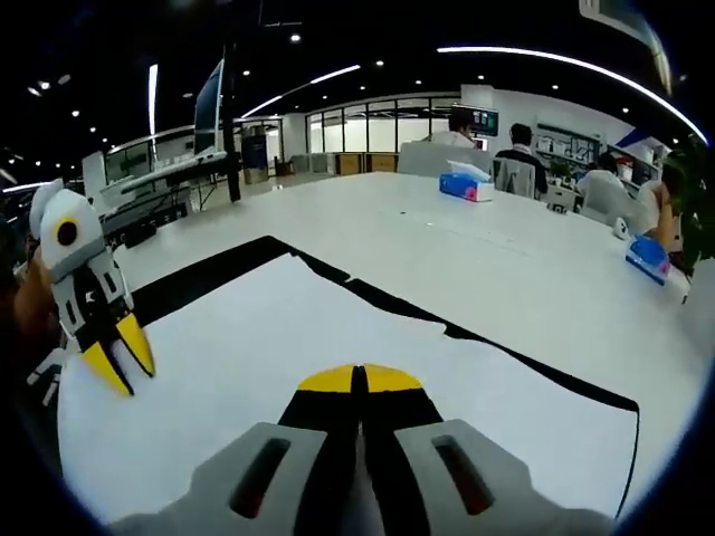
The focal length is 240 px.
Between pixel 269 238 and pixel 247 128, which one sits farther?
pixel 247 128

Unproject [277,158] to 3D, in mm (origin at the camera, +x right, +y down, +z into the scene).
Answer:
(-2133, -2808, 5469)

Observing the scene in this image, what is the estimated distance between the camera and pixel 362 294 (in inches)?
8.12

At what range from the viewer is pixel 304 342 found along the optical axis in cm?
15.3

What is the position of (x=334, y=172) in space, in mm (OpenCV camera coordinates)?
(-623, -2372, 5700)

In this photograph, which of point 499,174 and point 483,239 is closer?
point 483,239

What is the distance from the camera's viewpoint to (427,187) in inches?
28.22

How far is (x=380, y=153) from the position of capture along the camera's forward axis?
5.364 meters

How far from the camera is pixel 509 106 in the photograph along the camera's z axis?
10.234 feet

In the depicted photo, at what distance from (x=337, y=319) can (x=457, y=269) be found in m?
0.145

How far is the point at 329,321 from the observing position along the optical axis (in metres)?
0.173

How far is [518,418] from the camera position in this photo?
0.283 ft

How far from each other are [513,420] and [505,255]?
0.239m

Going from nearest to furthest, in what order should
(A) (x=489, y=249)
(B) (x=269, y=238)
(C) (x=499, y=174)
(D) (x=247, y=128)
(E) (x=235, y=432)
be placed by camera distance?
1. (E) (x=235, y=432)
2. (A) (x=489, y=249)
3. (B) (x=269, y=238)
4. (C) (x=499, y=174)
5. (D) (x=247, y=128)

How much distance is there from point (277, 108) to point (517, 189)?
19.668 ft

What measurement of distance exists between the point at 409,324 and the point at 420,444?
0.123 m

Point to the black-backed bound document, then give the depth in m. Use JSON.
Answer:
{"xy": [335, 335], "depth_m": 0.159}

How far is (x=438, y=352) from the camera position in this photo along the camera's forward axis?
14.1 cm
